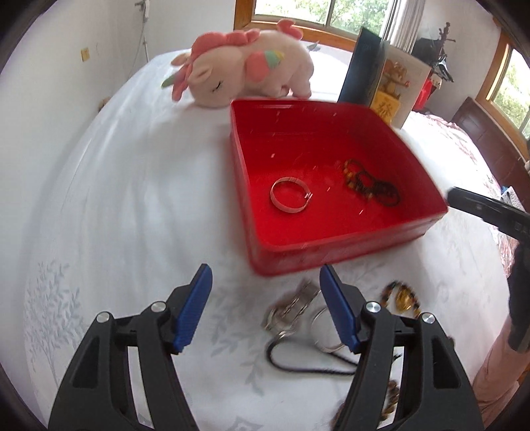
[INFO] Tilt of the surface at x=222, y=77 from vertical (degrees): 2
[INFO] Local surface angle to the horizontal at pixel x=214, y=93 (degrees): 70
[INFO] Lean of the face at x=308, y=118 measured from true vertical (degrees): 4
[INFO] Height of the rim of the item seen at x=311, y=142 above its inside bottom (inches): 2.6
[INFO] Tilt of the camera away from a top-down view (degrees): 33
